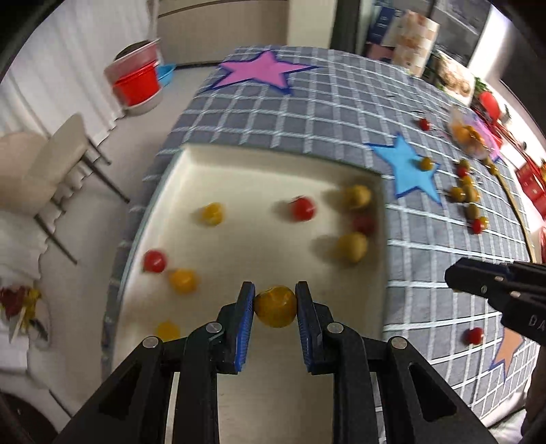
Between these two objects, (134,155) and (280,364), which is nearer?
(280,364)

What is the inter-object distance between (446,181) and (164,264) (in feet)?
1.213

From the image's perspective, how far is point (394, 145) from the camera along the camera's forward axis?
0.806 ft

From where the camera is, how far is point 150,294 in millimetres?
162

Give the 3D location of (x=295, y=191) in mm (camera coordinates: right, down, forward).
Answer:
(20, -42, 208)

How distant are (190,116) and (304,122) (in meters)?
0.165

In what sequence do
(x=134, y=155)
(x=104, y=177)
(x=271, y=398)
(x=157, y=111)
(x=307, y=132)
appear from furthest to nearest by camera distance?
(x=157, y=111) > (x=134, y=155) > (x=104, y=177) > (x=307, y=132) > (x=271, y=398)

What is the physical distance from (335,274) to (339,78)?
0.374m

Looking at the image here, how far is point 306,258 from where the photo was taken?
0.181 m

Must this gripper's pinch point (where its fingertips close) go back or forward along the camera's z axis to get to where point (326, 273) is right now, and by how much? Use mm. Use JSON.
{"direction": "forward", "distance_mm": 45}

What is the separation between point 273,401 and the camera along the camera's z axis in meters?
0.132

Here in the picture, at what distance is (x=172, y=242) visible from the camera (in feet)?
0.601

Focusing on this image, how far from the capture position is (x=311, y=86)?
0.973 ft

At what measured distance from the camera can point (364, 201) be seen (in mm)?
181

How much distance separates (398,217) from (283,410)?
22.1 centimetres

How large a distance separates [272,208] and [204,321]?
12.0cm

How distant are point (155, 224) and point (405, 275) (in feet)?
0.811

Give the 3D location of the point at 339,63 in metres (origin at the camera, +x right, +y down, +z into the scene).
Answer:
(0.148, -0.389, 0.349)

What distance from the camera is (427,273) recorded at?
17.8 cm

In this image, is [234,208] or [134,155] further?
[134,155]

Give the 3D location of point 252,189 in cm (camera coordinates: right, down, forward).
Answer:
(-2.3, -4.4, 20.8)

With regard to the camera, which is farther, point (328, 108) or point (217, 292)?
point (328, 108)

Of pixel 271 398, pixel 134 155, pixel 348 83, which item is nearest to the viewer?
pixel 271 398

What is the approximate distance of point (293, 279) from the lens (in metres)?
0.173

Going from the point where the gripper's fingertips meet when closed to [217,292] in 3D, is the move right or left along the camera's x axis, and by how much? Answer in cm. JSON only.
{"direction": "left", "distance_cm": 4.8}

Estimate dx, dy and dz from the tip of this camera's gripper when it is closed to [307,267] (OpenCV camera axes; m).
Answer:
(0.028, -0.005, 0.047)

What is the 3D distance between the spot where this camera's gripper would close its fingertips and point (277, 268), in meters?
0.047
